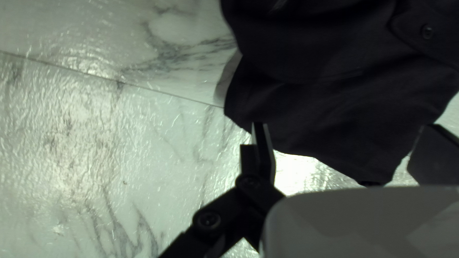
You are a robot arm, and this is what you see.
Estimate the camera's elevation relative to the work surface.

The camera is at 24.4 cm.

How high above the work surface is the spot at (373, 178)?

Its height is 1.6 cm.

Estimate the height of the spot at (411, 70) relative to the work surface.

Its height is 2.3 cm.

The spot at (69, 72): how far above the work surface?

Its height is 0.0 cm.

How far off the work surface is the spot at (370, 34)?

It's 2.3 cm up.

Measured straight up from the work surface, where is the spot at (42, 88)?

It's 0.0 cm up.

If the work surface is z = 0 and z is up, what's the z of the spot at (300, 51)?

It's 2.1 cm up.

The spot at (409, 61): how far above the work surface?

Its height is 2.2 cm.

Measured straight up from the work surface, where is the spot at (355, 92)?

Its height is 1.8 cm.

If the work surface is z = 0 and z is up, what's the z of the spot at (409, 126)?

It's 2.1 cm up.

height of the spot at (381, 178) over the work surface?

It's 1.6 cm up.

